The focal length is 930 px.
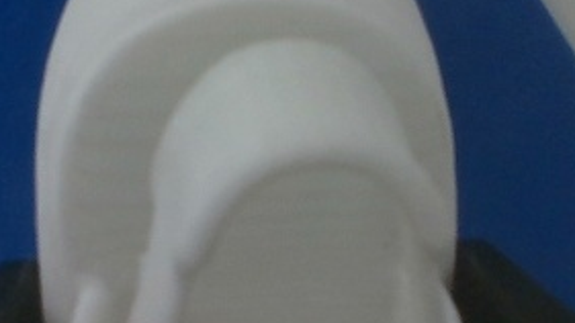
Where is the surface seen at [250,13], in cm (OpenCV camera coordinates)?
(-0.5, -1.9, 11.6)

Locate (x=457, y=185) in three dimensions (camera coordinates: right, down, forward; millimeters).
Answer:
(30, 4, 166)

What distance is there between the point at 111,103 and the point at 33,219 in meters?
0.050

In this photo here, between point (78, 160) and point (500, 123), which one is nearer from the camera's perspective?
point (78, 160)

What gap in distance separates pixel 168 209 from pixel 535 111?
0.079 metres

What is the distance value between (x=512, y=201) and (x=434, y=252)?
0.045 m

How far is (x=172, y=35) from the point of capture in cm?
11.2

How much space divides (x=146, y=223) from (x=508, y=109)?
0.075m

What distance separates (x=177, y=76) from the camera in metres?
0.113

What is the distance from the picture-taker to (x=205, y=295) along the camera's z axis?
10.9 centimetres

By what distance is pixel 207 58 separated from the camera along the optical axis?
0.372ft

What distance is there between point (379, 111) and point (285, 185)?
30 mm

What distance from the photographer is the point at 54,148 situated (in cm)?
11.7

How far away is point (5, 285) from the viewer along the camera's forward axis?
0.358 ft

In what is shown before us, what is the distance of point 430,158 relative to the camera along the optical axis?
6.41 inches

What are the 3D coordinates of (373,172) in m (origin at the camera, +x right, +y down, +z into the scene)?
(0.011, 0.001, 0.123)

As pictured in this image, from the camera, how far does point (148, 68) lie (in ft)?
0.370

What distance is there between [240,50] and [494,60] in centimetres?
6.0

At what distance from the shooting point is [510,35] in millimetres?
157

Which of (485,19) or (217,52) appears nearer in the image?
(217,52)

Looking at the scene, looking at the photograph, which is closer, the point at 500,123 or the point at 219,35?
the point at 219,35
